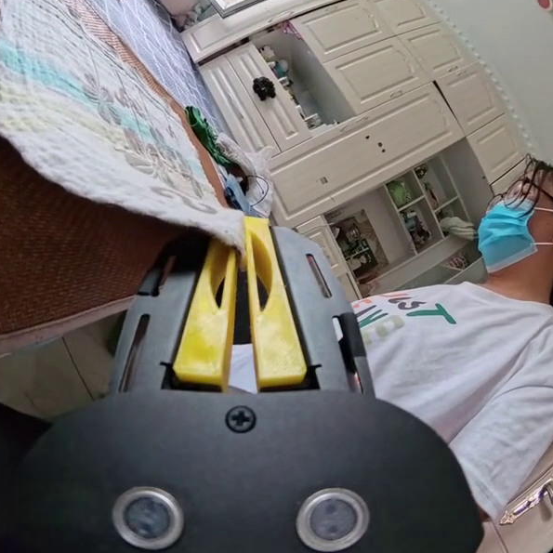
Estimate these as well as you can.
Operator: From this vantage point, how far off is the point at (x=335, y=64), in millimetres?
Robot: 2238 mm
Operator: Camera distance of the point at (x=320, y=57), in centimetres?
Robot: 222.3 cm
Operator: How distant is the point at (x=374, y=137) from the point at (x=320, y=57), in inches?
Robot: 43.9 in
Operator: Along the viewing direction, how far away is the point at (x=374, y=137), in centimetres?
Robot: 239.6 cm
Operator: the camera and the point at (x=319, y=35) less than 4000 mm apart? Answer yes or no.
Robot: yes
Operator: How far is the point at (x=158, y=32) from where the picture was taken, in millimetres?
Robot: 1418 mm
